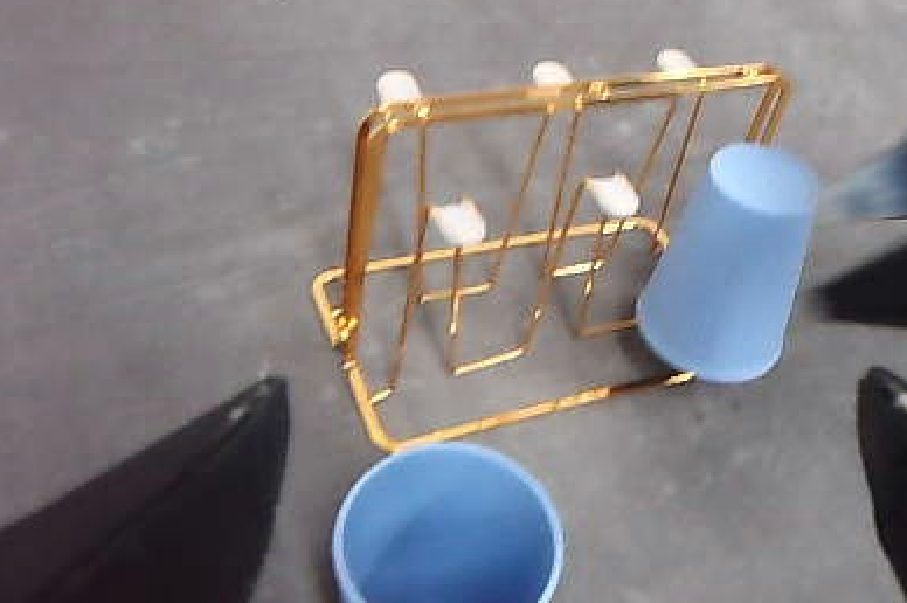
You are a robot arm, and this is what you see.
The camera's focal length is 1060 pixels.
**Before I do anything, I need to know how wide the cup near x=721, y=290 is.
Options: 0.7 centimetres | 6.7 centimetres | 1.5 centimetres | 3.2 centimetres**
6.7 centimetres

**Estimate depth: the cup near x=721, y=290.
Options: 53.9 centimetres | 15.1 centimetres | 28.5 centimetres**
53.9 centimetres

